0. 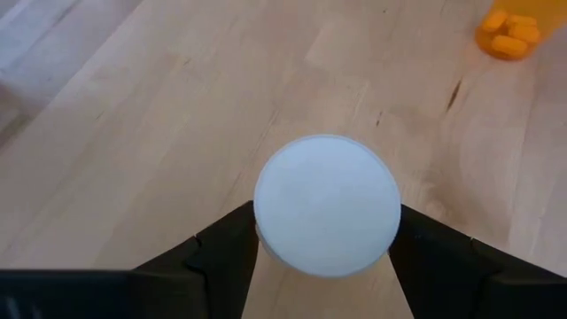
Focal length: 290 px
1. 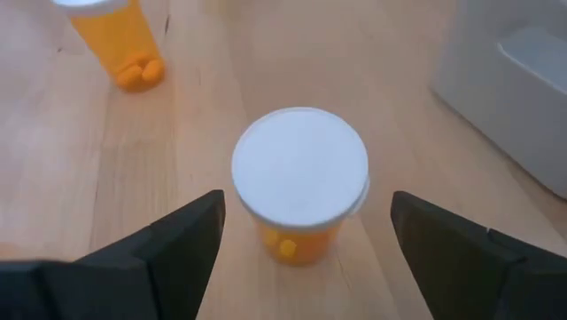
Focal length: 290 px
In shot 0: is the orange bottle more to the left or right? Right.
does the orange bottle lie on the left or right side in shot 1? Left.
